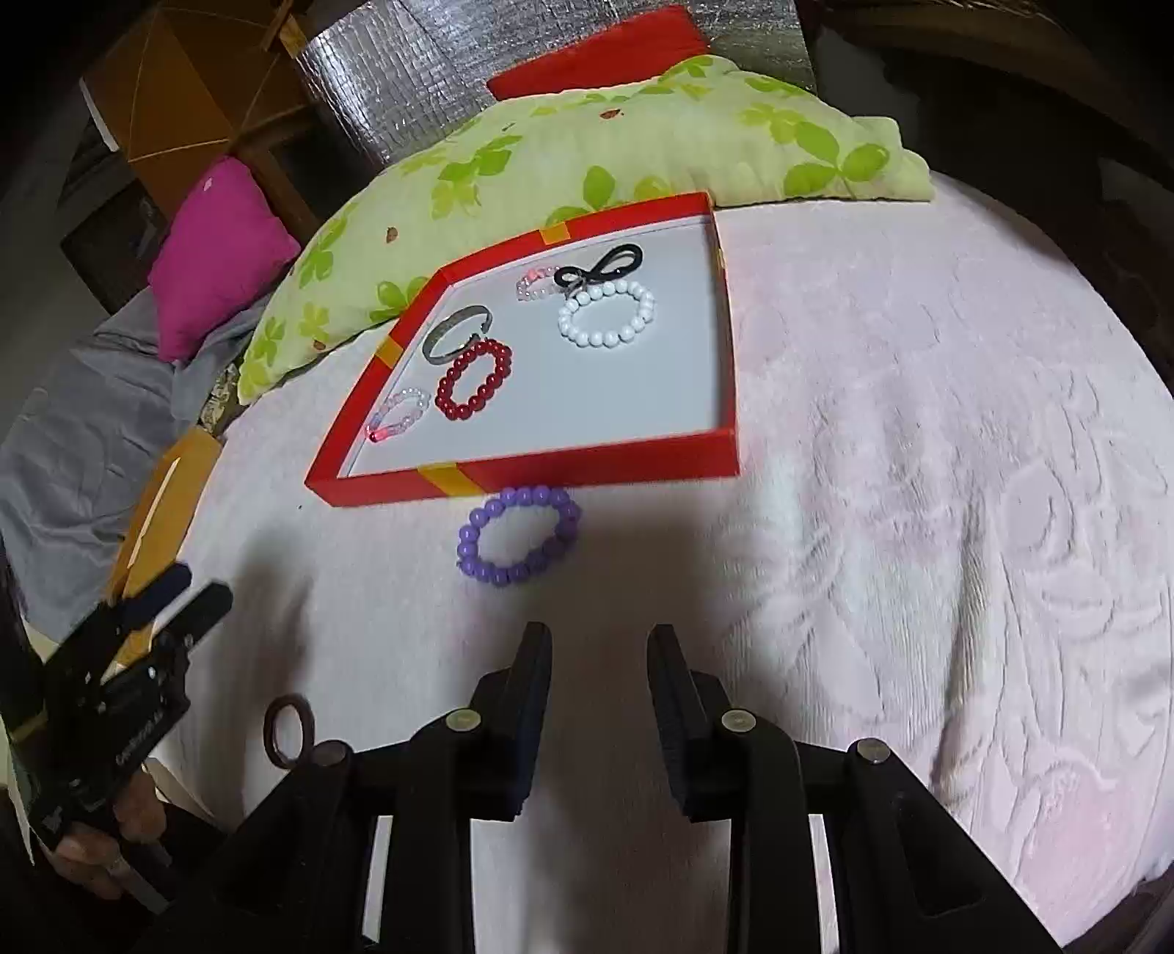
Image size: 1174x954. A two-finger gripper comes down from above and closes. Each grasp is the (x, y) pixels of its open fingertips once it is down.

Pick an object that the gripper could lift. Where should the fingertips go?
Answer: [[433, 426], [509, 340]]

